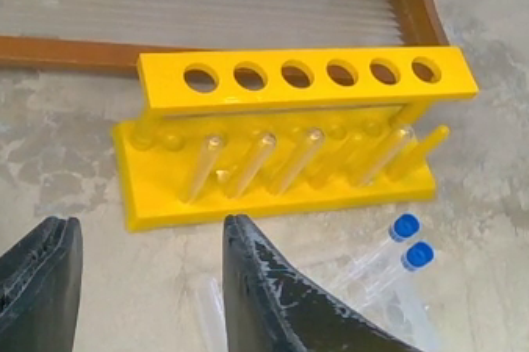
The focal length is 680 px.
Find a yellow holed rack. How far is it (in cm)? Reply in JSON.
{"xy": [269, 133], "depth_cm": 42.9}
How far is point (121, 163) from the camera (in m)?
0.456
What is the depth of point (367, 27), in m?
0.587
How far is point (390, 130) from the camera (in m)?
0.463
